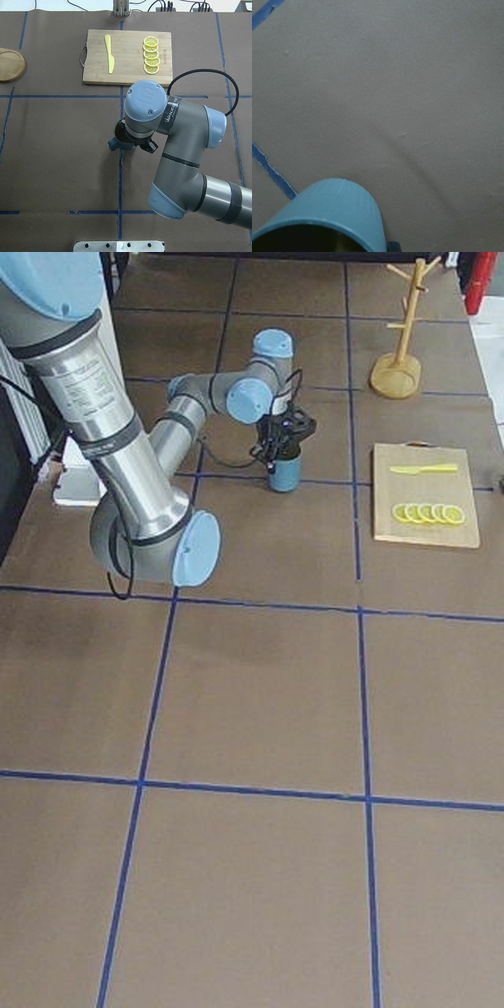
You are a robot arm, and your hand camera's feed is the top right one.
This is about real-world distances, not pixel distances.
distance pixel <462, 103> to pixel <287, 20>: 172 mm
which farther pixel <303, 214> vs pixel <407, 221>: pixel <407, 221>
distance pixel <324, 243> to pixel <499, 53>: 222 mm
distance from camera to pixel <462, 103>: 218 mm
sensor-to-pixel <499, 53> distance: 218 mm
